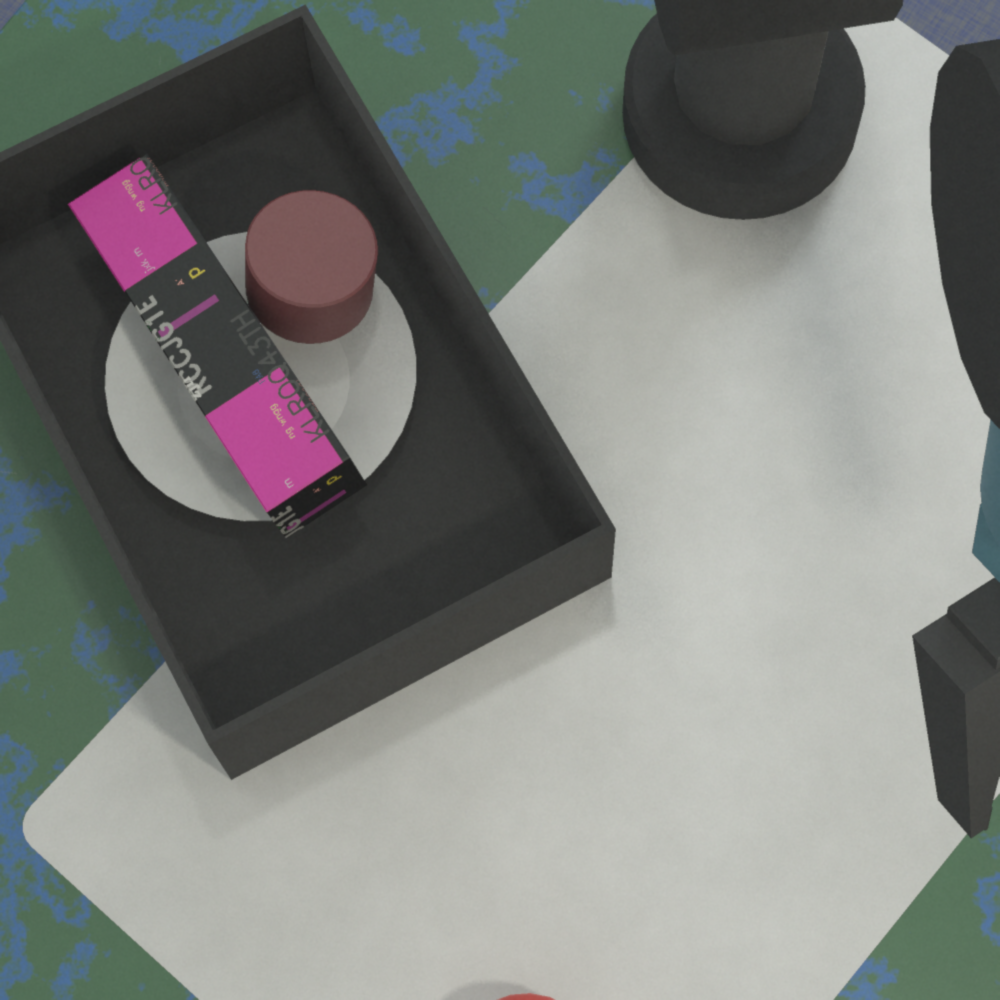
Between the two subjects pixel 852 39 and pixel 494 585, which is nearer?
pixel 494 585

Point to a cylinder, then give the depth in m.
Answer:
(310, 266), 1.058 m

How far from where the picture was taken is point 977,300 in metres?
0.538

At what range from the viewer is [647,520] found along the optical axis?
1.088 m

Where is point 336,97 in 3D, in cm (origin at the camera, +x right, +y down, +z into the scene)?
(-7.9, -19.5, 111.4)

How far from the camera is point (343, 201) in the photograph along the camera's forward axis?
1072mm

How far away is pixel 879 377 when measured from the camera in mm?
1108

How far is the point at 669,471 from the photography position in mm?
1095

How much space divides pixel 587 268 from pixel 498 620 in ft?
0.637

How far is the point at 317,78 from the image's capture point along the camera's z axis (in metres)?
1.139

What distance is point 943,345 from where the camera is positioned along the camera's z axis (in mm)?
1113

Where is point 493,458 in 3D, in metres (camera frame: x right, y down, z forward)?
(-0.003, -0.020, 1.096)

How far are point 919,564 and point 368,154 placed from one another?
328 mm

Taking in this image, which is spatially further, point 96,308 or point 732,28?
point 96,308

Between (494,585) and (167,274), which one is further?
(167,274)

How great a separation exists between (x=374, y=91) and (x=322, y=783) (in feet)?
1.166

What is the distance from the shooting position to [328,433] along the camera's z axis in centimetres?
102.6

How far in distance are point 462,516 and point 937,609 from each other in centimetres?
22.6
